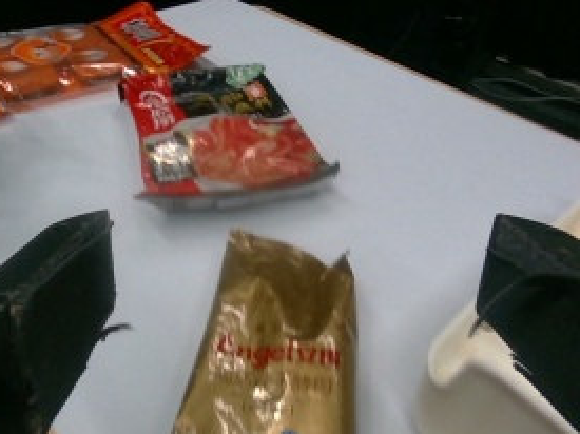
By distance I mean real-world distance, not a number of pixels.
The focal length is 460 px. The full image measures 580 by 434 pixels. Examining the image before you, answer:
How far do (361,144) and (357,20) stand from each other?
1.328 meters

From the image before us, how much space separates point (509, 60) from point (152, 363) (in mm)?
2350

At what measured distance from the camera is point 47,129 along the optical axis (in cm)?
40.4

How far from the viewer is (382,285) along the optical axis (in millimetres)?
310

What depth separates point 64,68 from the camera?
0.457 metres

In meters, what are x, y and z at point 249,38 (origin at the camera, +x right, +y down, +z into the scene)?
(-0.053, -0.233, 0.596)

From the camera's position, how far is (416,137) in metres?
0.452

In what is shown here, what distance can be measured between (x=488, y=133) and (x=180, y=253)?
33.3 centimetres

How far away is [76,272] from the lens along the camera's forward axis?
75 mm

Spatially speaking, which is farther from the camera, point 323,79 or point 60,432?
point 323,79

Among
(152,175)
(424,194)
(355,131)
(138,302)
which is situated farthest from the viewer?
(355,131)

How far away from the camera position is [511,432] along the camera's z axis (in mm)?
173

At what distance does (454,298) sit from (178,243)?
0.189 meters

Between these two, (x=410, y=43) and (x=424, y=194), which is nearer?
(x=424, y=194)

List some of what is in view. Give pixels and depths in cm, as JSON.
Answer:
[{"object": "gold packet", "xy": [279, 386], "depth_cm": 21.7}]

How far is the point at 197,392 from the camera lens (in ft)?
0.719

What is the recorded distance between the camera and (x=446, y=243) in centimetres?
34.8

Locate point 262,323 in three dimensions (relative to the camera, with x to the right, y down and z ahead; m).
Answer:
(-0.015, 0.057, 0.246)
